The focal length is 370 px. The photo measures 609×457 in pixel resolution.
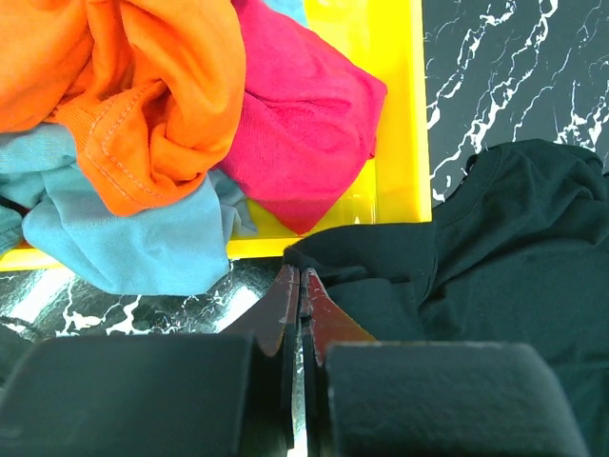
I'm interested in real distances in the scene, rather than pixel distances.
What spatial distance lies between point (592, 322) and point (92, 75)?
54.1 cm

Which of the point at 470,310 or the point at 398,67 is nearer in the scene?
the point at 398,67

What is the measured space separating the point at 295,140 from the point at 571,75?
39.2 centimetres

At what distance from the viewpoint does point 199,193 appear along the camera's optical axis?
196 mm

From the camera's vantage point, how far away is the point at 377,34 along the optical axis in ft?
1.079

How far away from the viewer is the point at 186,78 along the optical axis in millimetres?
151

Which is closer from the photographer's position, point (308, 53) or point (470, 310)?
point (308, 53)

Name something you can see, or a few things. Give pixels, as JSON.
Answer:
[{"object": "orange tee", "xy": [133, 86]}]

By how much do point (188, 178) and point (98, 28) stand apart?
7.3cm

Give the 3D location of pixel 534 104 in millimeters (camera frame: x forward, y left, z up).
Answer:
(415, -258, 144)

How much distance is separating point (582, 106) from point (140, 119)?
19.80 inches

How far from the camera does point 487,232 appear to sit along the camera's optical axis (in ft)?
1.192

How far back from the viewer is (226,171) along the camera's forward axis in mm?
252

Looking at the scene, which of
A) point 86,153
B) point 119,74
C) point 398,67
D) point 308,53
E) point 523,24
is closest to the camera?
point 86,153

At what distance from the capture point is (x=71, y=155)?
0.187 m

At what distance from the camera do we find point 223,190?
0.259 m

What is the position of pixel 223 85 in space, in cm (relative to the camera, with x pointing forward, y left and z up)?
(15.8, 3.5, 6.3)

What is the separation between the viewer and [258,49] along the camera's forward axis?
0.772 feet
